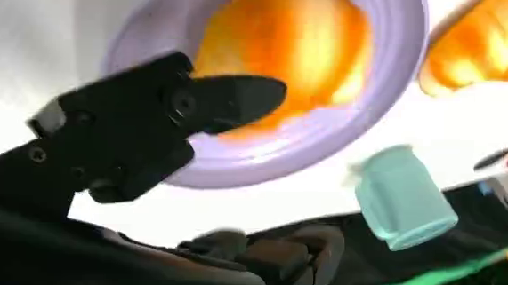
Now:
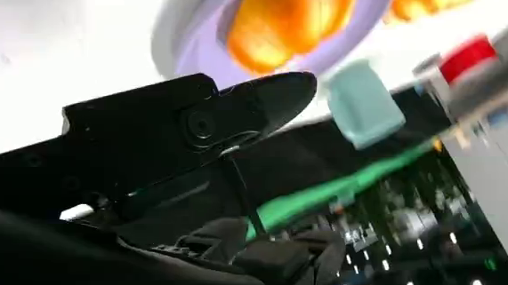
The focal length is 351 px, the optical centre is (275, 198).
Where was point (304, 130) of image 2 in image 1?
[348, 226]
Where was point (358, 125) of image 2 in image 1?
[395, 223]
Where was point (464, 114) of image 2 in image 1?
out of view
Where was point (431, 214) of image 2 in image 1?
out of view
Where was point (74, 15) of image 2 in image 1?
out of view
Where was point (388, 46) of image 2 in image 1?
[437, 131]
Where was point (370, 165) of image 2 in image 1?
[427, 273]
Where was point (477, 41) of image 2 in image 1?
out of view
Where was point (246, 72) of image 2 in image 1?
[237, 141]
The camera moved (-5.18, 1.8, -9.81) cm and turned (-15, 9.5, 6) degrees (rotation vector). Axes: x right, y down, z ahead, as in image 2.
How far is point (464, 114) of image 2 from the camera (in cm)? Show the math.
Same point in image 1: out of view, so can't triangulate
Estimated depth ≈ 183.3 cm
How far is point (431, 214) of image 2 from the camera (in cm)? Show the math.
Same point in image 1: out of view, so can't triangulate
Estimated depth ≈ 414.2 cm
